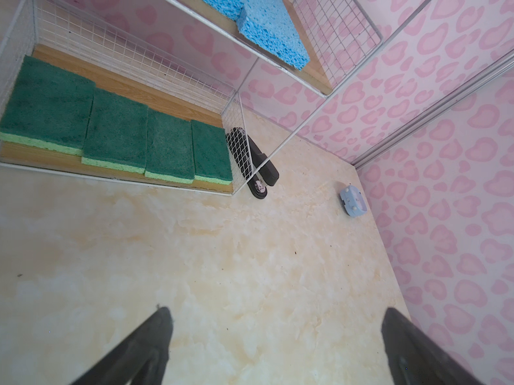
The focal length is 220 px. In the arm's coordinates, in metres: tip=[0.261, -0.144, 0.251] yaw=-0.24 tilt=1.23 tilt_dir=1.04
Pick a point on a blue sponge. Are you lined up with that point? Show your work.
Blue sponge: at (264, 22)
Going straight down, the gripper lands at: (135, 356)
Offset right in the image: about -0.030 m (as if seen from straight overhead; perspective puts the point's pixel right of the landing spot)
Offset up in the image: about 0.208 m
Image right, in the arm's axes = (cos(yaw), sin(yaw)) = (cos(-0.24), sin(-0.24)) = (0.971, -0.238)
Image up, in the arm's axes = (-sin(yaw), cos(yaw)) = (0.238, 0.971)
Move = offset right * image right + offset up * image up = -0.030 * (0.971, -0.238) + 0.208 * (0.238, 0.971) = (0.020, 0.209) m
Goal = tip + move = (0.261, -0.144) + (0.020, 0.209) = (0.281, 0.065) m
Length of the move = sqrt(0.020^2 + 0.209^2) = 0.210 m
Lined up (within 0.02 m)? 0.210 >= 0.02, so no
